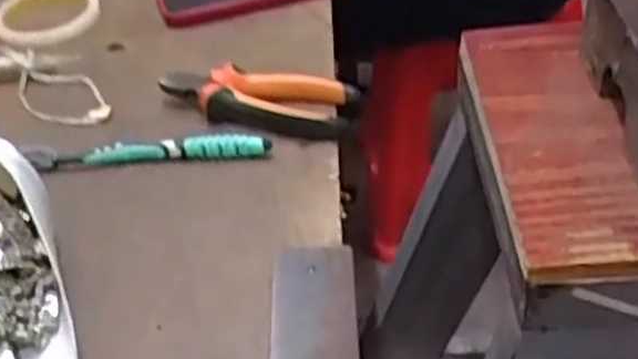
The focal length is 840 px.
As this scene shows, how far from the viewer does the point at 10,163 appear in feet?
1.602

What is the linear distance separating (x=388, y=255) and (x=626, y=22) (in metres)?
0.988

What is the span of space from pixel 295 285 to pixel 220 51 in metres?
0.335

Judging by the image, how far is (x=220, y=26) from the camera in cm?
76.4

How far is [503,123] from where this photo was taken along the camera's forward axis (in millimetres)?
672

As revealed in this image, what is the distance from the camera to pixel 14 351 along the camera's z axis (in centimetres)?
46.4

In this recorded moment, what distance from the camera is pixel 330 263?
1.681ft

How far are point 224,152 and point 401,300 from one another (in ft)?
1.499

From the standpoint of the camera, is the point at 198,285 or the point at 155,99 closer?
the point at 198,285

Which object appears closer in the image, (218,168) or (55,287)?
(55,287)

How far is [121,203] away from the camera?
0.569 metres

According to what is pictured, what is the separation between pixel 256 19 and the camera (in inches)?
30.27

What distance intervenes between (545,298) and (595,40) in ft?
0.742

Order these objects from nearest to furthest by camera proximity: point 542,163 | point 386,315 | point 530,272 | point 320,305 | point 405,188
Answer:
point 320,305 → point 530,272 → point 542,163 → point 386,315 → point 405,188

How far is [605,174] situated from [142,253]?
33.4 centimetres

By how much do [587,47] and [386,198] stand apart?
0.950 meters

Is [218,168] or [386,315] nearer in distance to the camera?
[218,168]

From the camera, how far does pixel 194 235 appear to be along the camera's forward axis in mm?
550

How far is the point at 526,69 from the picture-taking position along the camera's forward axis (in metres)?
0.749

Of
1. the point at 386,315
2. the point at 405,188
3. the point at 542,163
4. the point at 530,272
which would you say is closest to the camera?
the point at 530,272

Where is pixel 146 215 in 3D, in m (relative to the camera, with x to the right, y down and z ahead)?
(-0.116, 0.024, 0.562)

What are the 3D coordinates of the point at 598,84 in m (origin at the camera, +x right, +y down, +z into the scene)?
(0.223, -0.075, 0.690)

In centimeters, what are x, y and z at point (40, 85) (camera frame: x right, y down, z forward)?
(-23.3, -7.8, 70.3)
